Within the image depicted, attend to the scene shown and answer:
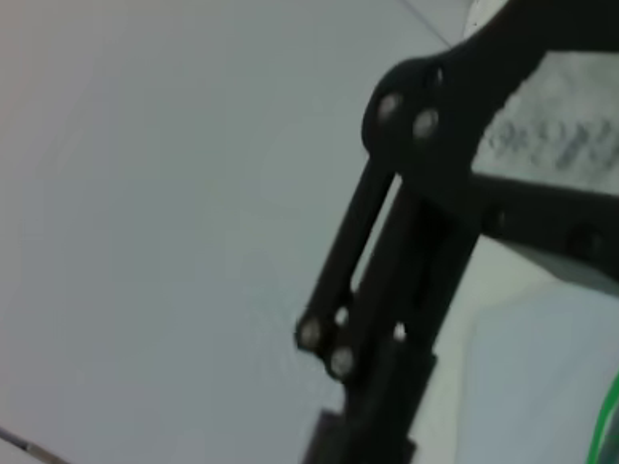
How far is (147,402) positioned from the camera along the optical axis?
16.56 inches

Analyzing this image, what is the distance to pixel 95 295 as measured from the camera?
0.419 m

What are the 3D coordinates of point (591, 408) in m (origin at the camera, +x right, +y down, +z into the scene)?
(0.110, 0.069, 0.383)

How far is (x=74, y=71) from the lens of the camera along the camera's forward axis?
1.457ft

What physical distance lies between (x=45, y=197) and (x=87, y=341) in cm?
6.4

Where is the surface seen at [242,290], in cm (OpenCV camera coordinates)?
(-3.3, 2.9, 47.5)

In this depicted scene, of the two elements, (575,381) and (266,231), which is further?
(266,231)

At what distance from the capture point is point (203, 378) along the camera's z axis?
1.459 feet

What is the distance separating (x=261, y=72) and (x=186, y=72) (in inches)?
2.09

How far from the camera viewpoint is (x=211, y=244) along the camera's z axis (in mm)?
470

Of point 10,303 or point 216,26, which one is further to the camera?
point 216,26

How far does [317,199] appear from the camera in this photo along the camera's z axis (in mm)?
531

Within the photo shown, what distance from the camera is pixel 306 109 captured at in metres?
0.546

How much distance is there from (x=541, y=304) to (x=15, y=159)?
0.789 ft

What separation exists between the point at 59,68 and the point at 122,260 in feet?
0.298

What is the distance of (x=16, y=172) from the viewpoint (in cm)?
41.0
